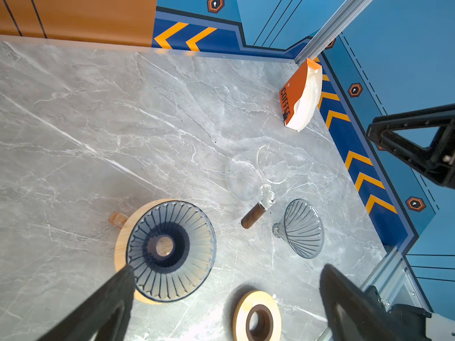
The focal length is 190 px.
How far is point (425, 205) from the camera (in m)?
0.579
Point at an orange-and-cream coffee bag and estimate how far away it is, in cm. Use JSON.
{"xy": [305, 103], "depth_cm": 54.1}
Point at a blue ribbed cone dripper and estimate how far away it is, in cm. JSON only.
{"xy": [169, 277], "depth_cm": 23.0}
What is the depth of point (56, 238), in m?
0.279
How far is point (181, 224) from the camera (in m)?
0.254
